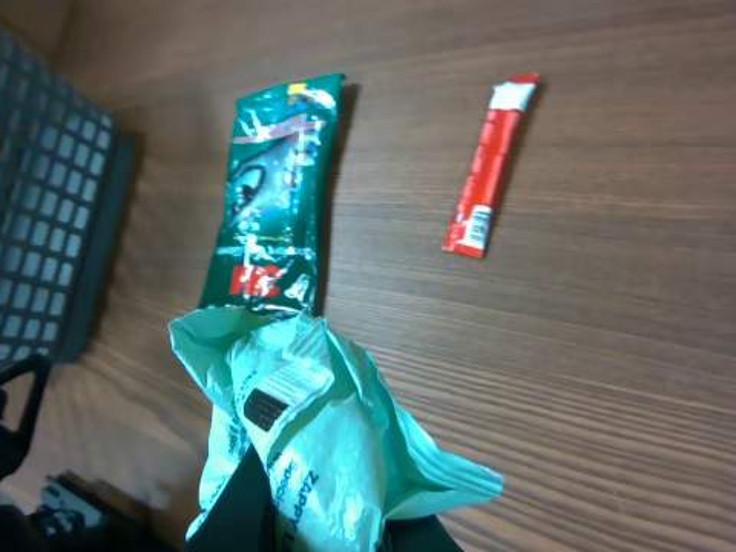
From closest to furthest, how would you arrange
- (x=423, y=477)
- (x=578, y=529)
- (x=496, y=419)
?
(x=423, y=477), (x=578, y=529), (x=496, y=419)

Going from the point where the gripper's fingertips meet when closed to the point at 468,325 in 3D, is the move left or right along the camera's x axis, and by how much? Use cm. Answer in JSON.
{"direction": "right", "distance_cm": 8.5}

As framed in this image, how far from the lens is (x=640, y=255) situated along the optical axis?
35.3 cm

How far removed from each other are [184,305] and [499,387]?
34.2 cm

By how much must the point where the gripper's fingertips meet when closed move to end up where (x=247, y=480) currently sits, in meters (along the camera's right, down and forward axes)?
(-0.009, -0.005, -0.023)

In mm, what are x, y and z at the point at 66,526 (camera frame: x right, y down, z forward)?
(-308, 257, 481)

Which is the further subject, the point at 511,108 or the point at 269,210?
the point at 269,210

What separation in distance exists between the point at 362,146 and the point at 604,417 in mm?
306

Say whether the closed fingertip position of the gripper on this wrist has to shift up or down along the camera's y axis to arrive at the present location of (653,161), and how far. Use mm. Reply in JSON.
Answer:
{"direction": "up", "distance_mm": 115}

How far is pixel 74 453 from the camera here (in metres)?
0.55

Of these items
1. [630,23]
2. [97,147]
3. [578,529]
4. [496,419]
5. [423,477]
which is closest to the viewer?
[423,477]

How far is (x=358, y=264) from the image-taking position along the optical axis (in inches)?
17.70

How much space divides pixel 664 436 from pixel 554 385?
0.07 metres

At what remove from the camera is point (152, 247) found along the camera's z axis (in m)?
0.58

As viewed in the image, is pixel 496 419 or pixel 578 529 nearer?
pixel 578 529

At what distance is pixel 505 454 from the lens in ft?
1.17

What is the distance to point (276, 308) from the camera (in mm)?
458

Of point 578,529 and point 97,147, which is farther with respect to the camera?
point 97,147

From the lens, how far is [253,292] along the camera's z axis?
18.49 inches

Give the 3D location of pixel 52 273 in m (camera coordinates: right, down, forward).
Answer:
(-0.366, -0.003, 0.547)

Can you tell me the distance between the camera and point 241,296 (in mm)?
474

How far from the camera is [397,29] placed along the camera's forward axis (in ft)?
1.64

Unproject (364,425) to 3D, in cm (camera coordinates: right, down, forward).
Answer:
(-0.1, 2.3, 7.8)

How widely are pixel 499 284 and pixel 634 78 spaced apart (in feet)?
0.60

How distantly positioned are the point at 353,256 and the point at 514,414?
188mm

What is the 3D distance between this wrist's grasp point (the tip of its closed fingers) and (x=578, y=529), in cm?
30.0

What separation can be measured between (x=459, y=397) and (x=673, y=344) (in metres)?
0.14
